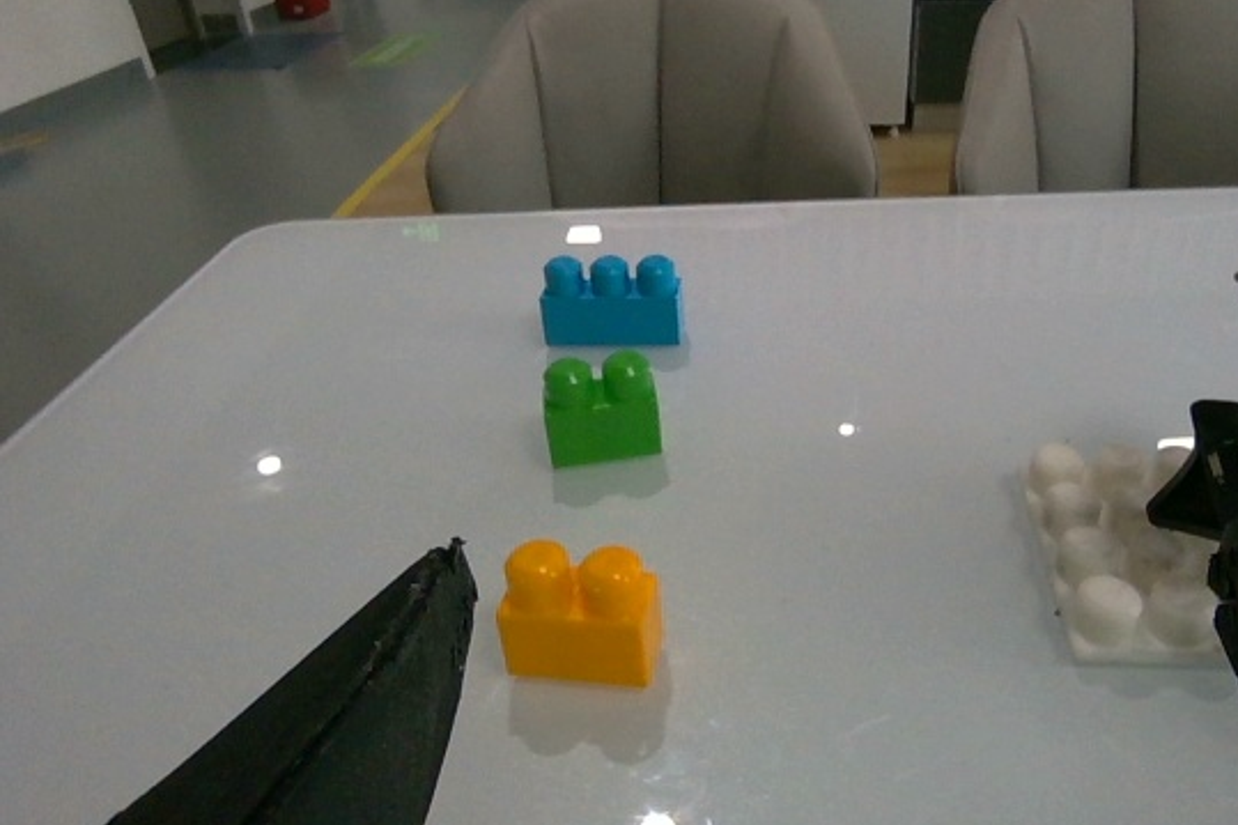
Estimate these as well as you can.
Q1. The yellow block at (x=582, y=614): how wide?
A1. 6.9 cm

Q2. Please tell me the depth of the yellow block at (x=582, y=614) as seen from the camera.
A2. 38.1 cm

